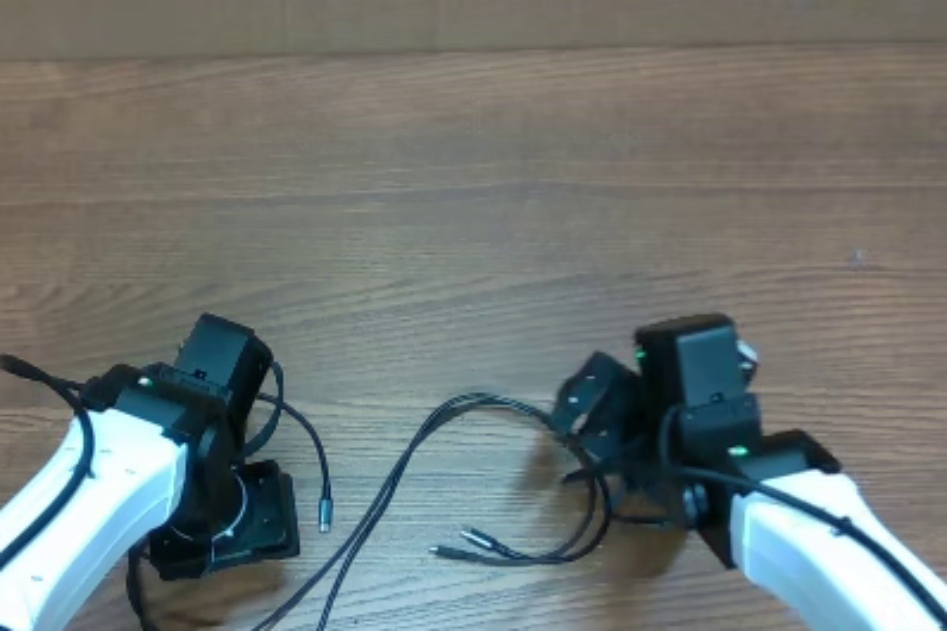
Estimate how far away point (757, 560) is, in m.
0.59
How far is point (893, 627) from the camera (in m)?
0.49
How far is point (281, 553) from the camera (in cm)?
77.8
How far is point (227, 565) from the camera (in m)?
0.78
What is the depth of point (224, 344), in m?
0.69
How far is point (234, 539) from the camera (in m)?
0.76
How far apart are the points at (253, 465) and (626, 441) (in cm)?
26.9
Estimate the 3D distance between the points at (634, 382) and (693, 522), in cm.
18.3
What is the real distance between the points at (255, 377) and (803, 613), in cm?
35.9
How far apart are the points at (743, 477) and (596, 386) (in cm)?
21.7
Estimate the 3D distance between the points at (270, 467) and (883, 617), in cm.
42.1
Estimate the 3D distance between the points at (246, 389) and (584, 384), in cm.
26.3
